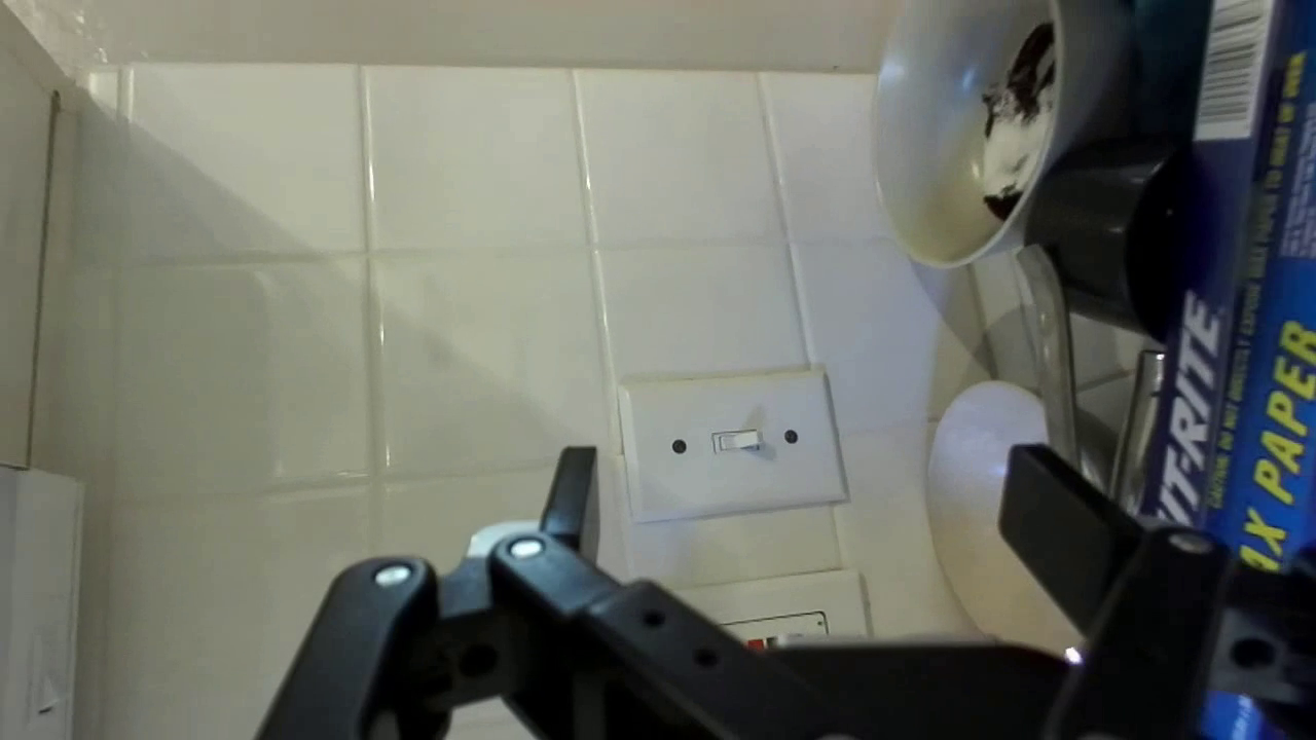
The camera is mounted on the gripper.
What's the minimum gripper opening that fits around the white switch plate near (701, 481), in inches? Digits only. 2.7
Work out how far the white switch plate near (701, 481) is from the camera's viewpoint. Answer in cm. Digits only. 37.6
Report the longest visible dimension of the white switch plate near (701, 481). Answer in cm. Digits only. 11.4
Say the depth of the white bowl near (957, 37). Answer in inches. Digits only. 15.7
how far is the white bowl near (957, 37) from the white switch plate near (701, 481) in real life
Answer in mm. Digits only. 271
